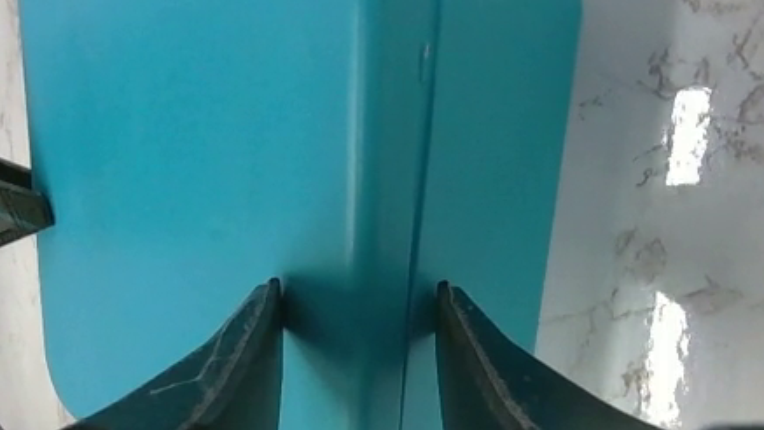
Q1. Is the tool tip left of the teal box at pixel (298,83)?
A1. no

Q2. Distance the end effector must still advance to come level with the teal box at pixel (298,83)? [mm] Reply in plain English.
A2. In the gripper's forward direction, the gap from the tips to the teal box at pixel (298,83) measures 23 mm.

